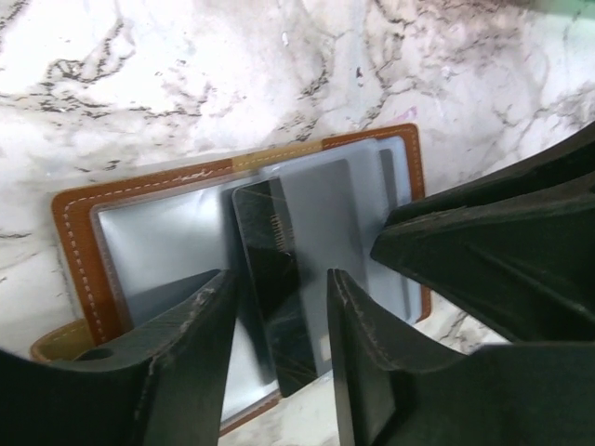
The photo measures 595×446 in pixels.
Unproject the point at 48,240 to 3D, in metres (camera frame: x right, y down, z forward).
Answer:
(-0.075, 0.005, 0.121)

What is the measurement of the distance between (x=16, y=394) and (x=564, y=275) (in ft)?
0.48

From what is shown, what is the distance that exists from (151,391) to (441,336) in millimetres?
214

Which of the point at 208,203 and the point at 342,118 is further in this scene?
the point at 342,118

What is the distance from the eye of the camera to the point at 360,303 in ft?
0.35

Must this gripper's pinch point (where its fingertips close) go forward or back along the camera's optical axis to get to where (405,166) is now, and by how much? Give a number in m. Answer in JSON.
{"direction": "forward", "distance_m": 0.045}

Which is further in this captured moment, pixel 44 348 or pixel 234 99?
pixel 234 99

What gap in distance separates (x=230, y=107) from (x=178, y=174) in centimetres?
3.1

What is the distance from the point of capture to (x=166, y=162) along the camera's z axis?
0.14 m

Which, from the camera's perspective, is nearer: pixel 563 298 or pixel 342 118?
pixel 563 298

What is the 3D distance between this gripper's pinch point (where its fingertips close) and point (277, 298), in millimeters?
15

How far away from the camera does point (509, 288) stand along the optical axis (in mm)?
141

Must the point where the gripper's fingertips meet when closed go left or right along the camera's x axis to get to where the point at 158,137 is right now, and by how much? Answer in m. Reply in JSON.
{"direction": "left", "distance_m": 0.041}

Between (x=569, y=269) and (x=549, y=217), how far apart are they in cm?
2.1

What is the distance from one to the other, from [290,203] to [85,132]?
74 mm

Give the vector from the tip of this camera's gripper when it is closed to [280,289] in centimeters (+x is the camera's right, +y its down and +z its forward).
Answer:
(-0.1, 0.6, 1.2)

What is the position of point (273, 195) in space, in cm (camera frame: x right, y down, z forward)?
(-0.9, -1.0, 15.5)

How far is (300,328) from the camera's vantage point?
0.17 metres

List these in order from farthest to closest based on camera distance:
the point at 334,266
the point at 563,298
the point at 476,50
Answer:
the point at 476,50 > the point at 334,266 > the point at 563,298

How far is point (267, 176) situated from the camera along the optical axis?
0.511 ft

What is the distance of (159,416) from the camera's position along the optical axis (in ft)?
0.22

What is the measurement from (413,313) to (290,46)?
143 millimetres

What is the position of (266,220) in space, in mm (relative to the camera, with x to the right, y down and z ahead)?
(-12, -1, 155)

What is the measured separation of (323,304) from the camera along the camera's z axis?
173mm

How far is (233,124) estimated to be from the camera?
14.8 cm

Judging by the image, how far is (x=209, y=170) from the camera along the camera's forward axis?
14.5cm

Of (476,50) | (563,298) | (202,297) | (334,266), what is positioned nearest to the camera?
(202,297)
